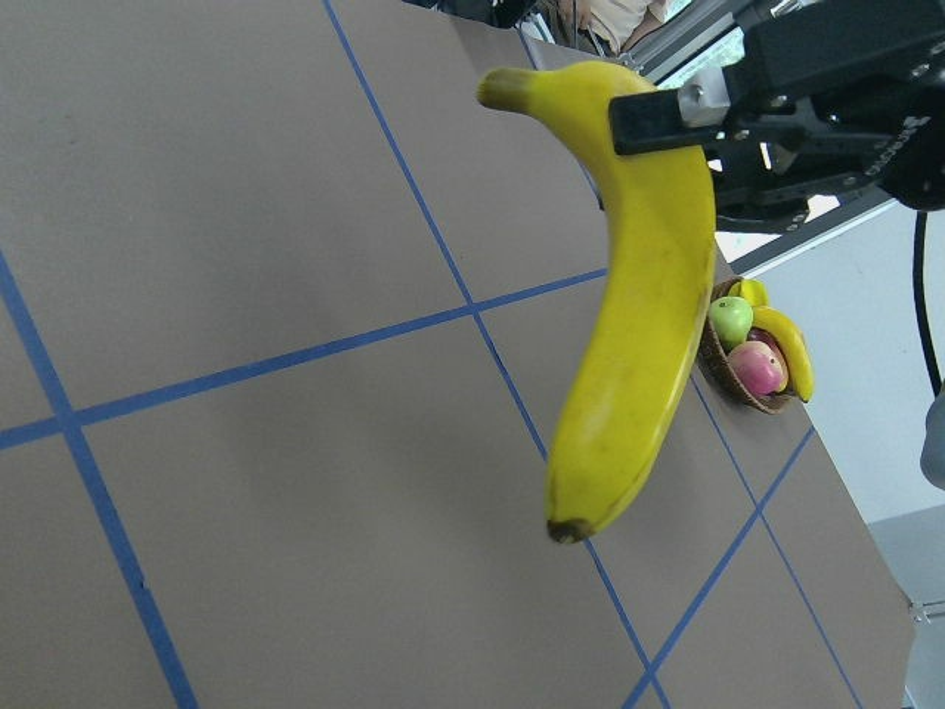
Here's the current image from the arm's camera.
### To grab the wicker basket at [713, 358], should the gripper move toward the right or left side of the image?
right

### Turned upside down by a half turn, would the image show the red apple at [753, 361] in its right half?
no

### Would an on-camera flash light the banana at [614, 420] less strongly than the red apple at [753, 361]?
no

### If the robot shifts sideways to the camera's right, does it go toward or away from the wicker basket at [713, 358]?
toward

### After a left-right mirror of this image, would the green apple at [730, 310] sit in the right or left half?
left

### Which way, left or right, is the correct direction to pan the camera to centre the red apple at [753, 361]?
right

